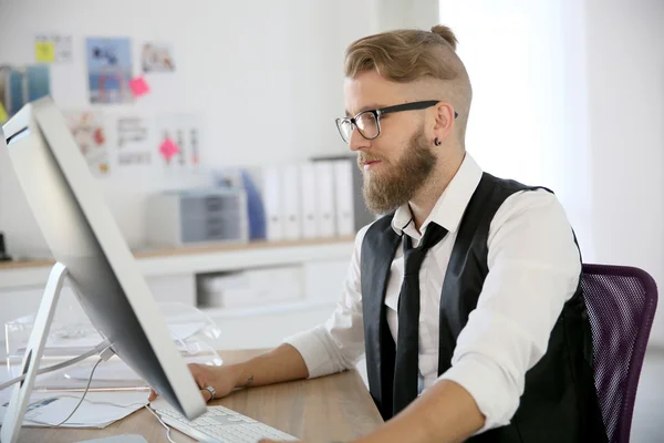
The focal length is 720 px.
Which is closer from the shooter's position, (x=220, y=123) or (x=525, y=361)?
(x=525, y=361)

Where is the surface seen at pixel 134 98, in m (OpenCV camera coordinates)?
(-0.92, -0.58, 3.36)

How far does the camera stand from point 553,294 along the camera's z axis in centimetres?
108

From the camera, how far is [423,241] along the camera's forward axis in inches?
54.0

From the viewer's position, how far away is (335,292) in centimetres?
328

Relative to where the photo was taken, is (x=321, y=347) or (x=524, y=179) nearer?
(x=321, y=347)

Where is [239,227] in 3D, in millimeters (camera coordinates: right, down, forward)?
(-415, 27, 3232)

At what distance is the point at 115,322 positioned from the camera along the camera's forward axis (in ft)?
2.72

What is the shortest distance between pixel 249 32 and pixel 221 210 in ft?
3.12

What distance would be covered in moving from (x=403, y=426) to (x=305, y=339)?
62 cm

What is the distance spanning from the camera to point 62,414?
3.89 ft

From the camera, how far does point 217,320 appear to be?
9.91 ft

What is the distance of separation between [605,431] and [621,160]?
1.62 m

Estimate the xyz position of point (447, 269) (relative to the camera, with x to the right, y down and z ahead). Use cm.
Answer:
(21, 9, 129)

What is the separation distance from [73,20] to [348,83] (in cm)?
226

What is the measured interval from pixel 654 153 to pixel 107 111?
2325 mm

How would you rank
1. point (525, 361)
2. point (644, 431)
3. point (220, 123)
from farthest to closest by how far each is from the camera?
1. point (220, 123)
2. point (644, 431)
3. point (525, 361)

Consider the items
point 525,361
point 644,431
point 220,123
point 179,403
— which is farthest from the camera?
point 220,123

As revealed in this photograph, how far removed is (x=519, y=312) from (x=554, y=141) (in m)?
2.01

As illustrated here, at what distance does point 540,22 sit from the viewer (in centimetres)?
291

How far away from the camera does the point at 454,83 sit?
146cm

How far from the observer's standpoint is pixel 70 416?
1.16m

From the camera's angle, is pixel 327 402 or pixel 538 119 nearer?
pixel 327 402
